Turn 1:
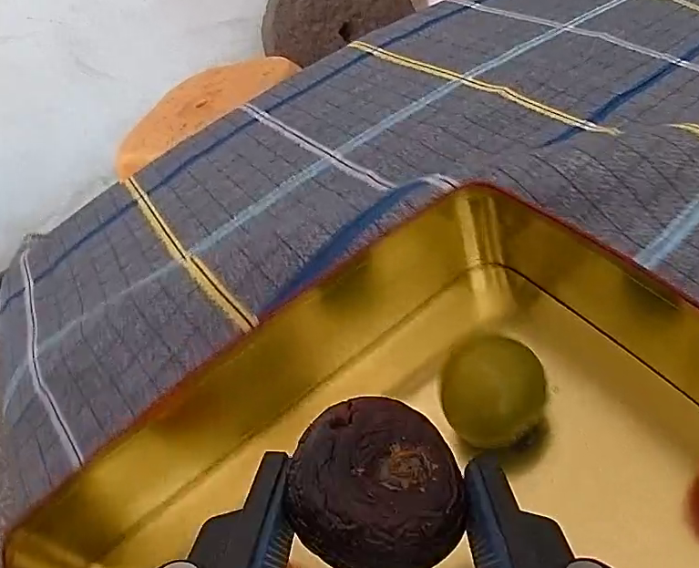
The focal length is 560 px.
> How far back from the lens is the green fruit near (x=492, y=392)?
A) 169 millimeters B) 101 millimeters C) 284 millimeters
A
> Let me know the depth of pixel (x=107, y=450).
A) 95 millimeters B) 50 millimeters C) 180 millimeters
C
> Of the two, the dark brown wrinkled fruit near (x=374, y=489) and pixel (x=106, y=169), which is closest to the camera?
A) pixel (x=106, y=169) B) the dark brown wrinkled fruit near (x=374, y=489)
B
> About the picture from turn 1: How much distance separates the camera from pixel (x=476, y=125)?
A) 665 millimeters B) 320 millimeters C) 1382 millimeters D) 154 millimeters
B
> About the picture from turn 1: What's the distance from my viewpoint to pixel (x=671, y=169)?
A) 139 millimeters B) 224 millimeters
B
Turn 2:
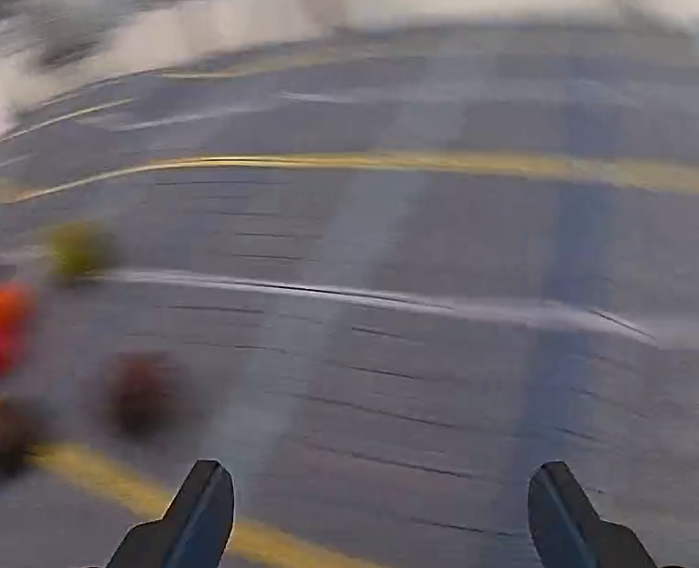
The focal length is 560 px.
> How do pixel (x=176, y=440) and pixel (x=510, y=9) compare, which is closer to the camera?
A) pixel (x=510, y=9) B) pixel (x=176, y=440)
B
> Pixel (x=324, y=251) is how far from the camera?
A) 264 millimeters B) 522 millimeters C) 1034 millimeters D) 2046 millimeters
A
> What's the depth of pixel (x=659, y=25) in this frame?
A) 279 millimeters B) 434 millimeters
B
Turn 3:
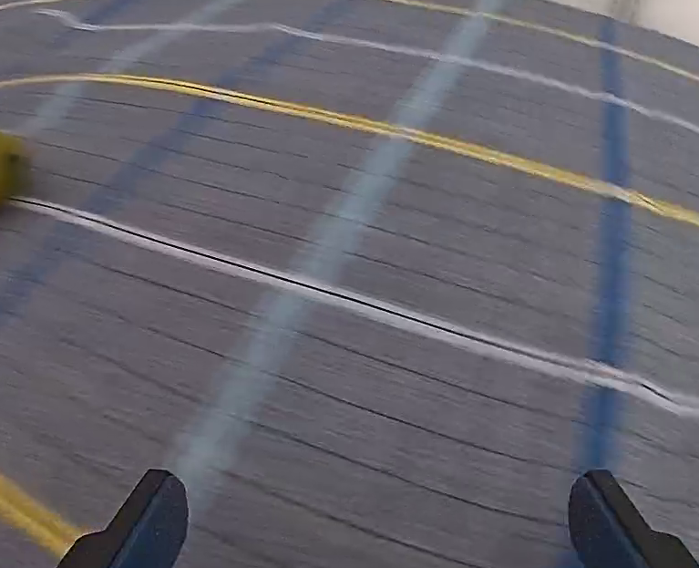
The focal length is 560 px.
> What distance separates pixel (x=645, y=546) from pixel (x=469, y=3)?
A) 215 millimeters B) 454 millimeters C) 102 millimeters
B
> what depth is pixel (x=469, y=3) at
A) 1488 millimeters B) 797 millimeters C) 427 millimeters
C
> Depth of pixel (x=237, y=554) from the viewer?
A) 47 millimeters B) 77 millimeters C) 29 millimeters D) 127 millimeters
D
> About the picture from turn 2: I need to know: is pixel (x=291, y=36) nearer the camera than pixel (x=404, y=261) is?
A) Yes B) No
B
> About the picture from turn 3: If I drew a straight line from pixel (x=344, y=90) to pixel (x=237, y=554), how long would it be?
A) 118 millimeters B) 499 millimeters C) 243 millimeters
C
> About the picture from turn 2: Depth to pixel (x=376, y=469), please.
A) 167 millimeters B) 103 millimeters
A
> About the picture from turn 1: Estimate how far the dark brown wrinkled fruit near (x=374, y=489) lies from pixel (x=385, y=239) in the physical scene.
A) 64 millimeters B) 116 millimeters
B
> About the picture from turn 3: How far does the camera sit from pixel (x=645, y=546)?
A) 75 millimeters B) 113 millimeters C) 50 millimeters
A
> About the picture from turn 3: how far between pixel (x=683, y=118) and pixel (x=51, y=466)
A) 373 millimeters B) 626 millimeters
A
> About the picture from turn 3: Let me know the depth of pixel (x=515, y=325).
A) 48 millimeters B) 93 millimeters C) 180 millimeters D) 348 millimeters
C
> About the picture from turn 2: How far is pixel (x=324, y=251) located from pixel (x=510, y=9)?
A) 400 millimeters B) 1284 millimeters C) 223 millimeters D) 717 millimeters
D
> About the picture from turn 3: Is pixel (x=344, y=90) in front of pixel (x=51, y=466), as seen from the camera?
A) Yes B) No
B
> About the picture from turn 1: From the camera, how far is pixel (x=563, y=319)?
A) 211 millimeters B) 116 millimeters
A
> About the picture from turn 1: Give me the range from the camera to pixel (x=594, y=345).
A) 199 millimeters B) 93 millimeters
A
